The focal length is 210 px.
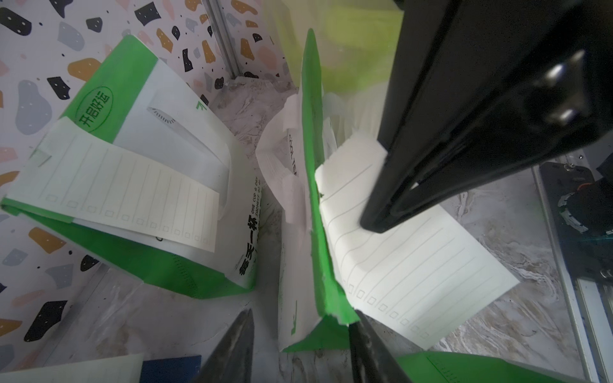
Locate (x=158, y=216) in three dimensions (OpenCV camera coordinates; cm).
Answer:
(-12.4, 1.4, 18.6)

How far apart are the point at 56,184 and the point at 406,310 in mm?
233

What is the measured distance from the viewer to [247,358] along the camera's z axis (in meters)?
0.085

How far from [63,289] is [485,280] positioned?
1.836 feet

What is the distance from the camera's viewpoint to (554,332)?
0.935 ft

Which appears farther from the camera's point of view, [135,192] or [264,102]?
[264,102]

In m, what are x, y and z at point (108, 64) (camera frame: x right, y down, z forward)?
(-0.179, -0.117, 0.198)

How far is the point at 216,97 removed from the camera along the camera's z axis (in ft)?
1.975

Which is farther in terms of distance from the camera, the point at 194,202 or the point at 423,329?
the point at 194,202

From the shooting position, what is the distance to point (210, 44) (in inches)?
22.17

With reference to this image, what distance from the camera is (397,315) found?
0.402ft

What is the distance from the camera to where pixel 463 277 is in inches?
4.52

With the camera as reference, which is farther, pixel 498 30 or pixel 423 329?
pixel 423 329

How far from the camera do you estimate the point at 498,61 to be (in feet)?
0.159

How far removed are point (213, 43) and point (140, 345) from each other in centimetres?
64.2

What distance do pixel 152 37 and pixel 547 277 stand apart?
2.552 ft

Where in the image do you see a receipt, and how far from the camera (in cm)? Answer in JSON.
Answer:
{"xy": [414, 265], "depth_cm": 11.2}

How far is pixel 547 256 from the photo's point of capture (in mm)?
330
